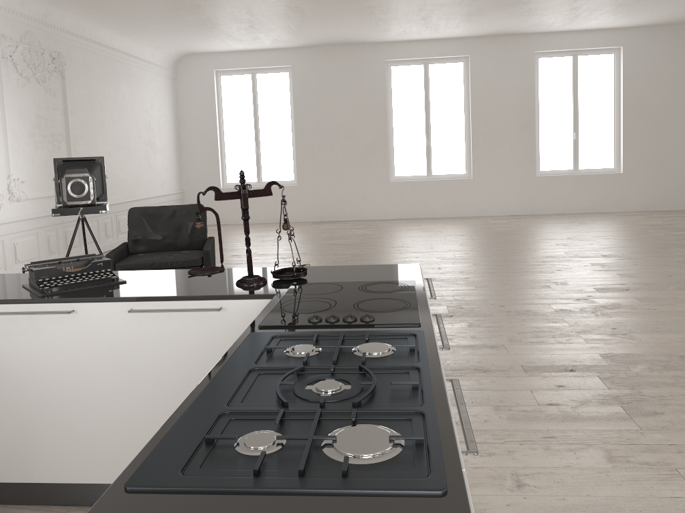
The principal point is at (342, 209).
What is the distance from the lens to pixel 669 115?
12306 millimetres

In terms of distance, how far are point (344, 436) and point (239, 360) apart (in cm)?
52

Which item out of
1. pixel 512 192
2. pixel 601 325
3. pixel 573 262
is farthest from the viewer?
pixel 512 192

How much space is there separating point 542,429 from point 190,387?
5.79 feet

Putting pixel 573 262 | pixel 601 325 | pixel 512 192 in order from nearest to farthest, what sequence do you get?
1. pixel 601 325
2. pixel 573 262
3. pixel 512 192

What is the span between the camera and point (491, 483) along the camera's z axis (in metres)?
2.51

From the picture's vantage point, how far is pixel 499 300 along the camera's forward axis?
18.3ft

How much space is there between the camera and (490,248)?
8569mm

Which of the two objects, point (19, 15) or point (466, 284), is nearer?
point (466, 284)

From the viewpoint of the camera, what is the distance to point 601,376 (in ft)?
11.9

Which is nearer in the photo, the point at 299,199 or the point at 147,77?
the point at 147,77

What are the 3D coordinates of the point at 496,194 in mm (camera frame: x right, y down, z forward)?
(3319, -329, 12783)

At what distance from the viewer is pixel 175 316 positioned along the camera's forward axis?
2350mm

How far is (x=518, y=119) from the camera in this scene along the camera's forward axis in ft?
41.3

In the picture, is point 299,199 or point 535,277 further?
point 299,199

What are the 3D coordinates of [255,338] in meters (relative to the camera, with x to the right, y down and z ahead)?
(-0.25, 0.38, 1.72)

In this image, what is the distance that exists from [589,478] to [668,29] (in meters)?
12.2

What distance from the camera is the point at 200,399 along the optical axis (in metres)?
1.30

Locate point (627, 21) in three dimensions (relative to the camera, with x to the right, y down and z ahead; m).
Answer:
(5.58, -3.68, 11.60)

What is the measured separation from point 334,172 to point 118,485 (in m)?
12.2

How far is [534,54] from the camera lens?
1244 centimetres

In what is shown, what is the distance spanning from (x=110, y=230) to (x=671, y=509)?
30.6 ft

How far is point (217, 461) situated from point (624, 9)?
11.5m
